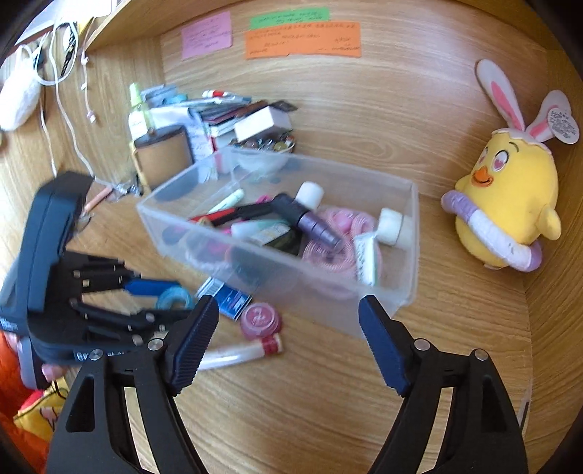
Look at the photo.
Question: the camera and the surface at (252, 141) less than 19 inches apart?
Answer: yes

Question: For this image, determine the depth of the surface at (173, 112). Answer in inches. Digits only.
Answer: 11.4

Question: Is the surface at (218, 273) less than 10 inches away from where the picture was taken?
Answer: yes

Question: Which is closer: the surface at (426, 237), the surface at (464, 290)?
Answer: surface at (464, 290)

